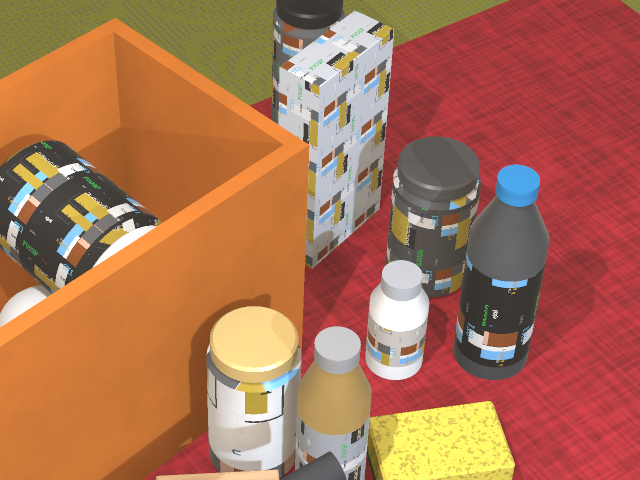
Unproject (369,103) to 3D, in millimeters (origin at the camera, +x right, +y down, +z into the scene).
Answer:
(39, -108, 1221)

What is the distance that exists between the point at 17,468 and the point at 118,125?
0.313 metres

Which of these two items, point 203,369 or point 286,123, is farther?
point 286,123

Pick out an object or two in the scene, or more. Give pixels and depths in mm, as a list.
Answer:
- jar (63,214): 1055 mm

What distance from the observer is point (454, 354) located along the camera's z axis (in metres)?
1.212

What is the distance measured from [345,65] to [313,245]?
16.7 centimetres

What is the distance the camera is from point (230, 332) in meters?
1.050

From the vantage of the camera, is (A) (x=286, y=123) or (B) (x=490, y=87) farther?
(B) (x=490, y=87)

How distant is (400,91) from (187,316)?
0.471 metres

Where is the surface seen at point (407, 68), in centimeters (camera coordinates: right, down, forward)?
(8.3, -16.3, 147.2)

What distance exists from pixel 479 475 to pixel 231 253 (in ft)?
0.783

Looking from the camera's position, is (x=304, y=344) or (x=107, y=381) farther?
(x=304, y=344)

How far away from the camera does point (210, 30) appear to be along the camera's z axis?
2.784 metres

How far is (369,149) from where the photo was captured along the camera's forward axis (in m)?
1.259

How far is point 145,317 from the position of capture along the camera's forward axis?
39.79 inches

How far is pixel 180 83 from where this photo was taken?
1.105 m

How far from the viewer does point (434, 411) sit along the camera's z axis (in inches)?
44.46

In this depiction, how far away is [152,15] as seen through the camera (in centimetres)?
281.1
